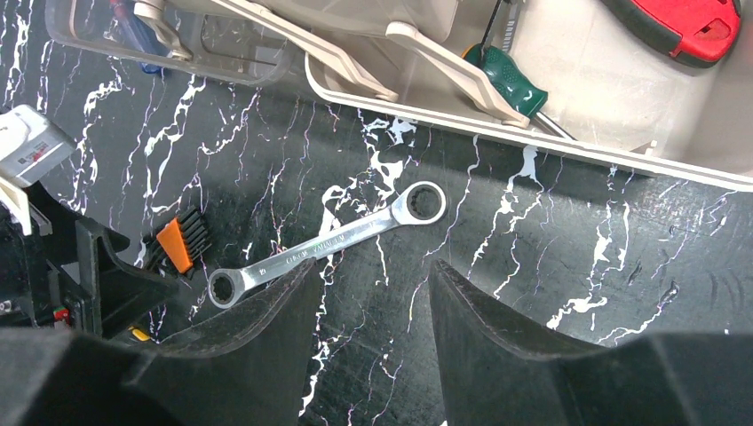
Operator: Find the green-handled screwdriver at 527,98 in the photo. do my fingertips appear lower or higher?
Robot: Lower.
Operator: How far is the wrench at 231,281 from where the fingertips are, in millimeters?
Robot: Roughly 242 millimeters.
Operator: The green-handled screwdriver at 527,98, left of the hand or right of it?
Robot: Right.
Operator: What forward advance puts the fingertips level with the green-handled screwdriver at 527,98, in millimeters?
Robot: Roughly 124 millimeters.
